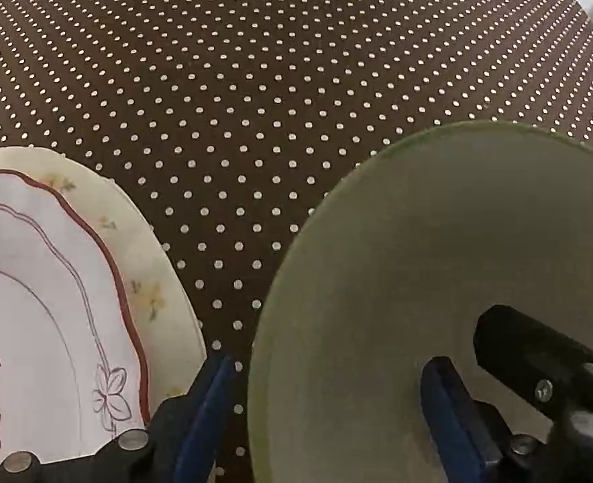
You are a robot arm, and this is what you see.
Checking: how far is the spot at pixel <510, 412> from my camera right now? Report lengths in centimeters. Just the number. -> 10.1
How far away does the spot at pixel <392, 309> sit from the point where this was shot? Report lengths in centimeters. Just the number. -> 10.7
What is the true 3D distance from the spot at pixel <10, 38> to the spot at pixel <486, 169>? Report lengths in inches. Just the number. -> 12.8
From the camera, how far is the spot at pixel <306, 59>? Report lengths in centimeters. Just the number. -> 22.7
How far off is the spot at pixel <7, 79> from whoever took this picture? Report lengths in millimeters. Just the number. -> 209
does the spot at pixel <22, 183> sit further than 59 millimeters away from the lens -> Yes
